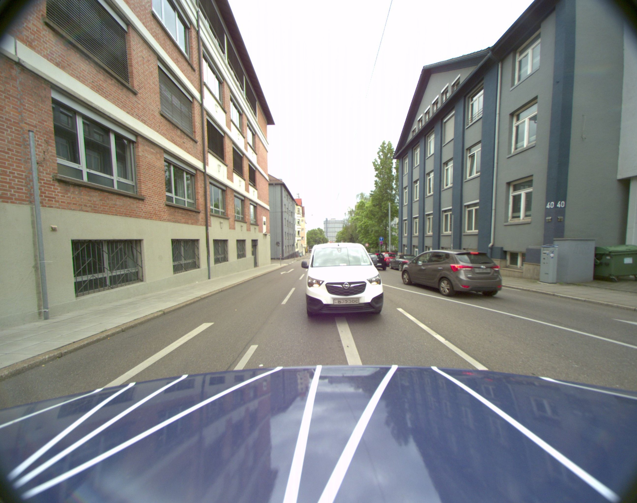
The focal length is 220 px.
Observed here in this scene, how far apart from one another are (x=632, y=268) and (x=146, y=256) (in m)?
18.7

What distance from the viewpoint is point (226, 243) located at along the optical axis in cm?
1583

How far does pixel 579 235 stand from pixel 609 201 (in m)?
1.91

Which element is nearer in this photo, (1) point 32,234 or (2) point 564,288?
(1) point 32,234

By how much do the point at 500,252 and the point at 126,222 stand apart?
1773 cm

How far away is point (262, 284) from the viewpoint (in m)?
12.4

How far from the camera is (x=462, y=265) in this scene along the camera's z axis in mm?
6817

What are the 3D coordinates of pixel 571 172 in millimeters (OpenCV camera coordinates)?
(10959, -3556, 9756)

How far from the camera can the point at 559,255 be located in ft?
31.7

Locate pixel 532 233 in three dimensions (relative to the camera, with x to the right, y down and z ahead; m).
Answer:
(10.49, -1.01, 11.03)

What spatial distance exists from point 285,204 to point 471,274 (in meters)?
38.7

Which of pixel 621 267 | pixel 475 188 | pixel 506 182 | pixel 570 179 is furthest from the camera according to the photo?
pixel 475 188

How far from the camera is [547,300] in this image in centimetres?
772

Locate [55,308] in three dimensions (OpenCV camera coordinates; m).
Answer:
(-6.46, 1.33, 5.46)

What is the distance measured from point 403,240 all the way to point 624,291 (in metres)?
20.5

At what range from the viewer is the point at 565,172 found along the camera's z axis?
9628mm

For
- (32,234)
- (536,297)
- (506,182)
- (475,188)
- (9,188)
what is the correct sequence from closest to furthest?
(9,188)
(32,234)
(536,297)
(506,182)
(475,188)

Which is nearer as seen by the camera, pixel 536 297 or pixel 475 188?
pixel 536 297

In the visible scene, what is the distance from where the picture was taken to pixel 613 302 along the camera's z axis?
686cm

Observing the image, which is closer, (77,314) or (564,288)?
(77,314)

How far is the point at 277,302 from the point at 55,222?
236 inches

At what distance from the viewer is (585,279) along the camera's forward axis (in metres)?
9.36

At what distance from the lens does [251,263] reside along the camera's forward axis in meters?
21.0
